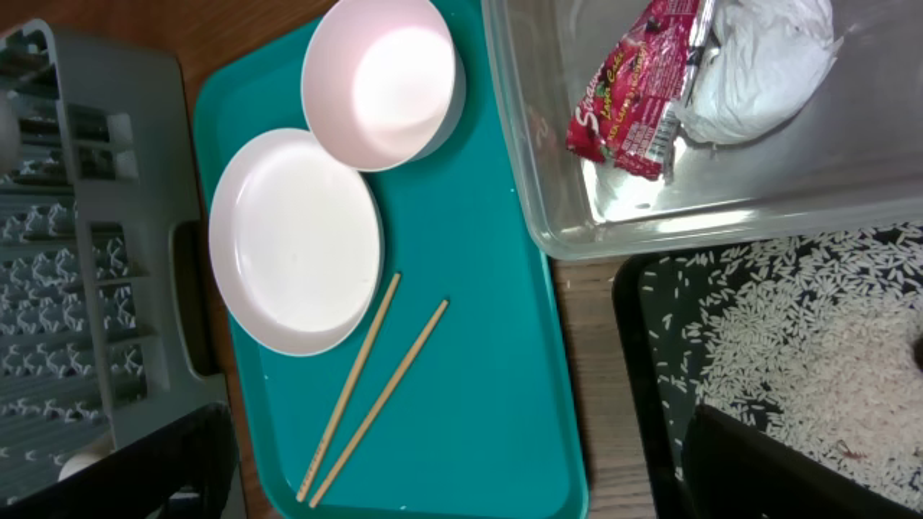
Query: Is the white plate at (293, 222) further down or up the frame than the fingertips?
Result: up
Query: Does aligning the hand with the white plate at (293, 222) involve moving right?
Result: no
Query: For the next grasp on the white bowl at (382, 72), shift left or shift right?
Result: left
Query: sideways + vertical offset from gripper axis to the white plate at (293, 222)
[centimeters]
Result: left: 14.3 cm, down: 6.8 cm
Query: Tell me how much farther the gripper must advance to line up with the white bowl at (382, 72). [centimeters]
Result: roughly 30.2 cm
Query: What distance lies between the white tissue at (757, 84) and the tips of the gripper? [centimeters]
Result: roughly 22.6 cm
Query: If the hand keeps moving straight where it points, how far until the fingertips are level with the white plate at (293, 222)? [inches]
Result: roughly 12.0 in
